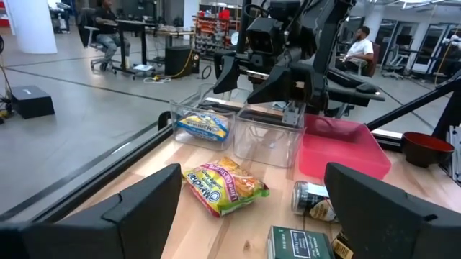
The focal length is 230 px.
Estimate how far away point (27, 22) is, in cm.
461.3
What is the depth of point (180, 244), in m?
0.333
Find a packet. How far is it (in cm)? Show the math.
Position in the image: (226, 188)
Endpoints: (195, 197), (248, 173)
Size in the image = sqrt((248 - 195)**2 + (197 - 173)**2) = 58 px
Actual size ~ 10.6 cm
Depth = focal length * actual size / size in the image = 230 * 10.6 / 58 = 42.0 cm
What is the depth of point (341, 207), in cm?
9.3
